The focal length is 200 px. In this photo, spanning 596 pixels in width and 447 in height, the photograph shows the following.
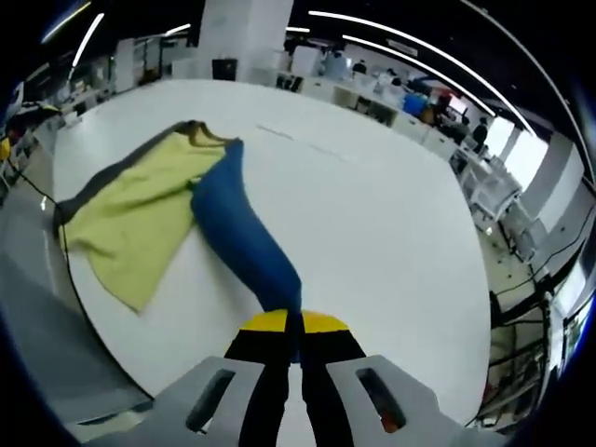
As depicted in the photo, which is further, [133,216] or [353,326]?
[133,216]

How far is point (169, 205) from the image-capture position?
10.48 inches

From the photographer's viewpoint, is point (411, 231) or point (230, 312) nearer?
point (230, 312)

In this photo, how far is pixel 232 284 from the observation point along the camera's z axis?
0.213 m

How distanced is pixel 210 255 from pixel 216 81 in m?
1.393

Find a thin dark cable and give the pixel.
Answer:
(31,183)

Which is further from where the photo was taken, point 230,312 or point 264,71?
point 264,71

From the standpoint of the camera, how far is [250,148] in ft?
1.392

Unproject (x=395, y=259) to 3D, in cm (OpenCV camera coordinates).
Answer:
(15.9, 5.6, 28.1)

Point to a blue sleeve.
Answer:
(237,234)

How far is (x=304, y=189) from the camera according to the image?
354mm

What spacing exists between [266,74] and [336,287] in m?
3.420

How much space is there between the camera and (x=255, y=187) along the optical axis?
333mm

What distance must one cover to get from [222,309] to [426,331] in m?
0.270

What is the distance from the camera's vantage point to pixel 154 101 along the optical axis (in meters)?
0.689

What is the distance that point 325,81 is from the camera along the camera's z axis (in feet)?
6.054

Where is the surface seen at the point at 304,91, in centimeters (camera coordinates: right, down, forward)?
(11.6, -159.9, 200.5)

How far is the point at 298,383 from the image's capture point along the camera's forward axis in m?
0.150

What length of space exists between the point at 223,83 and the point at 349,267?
4.386 feet
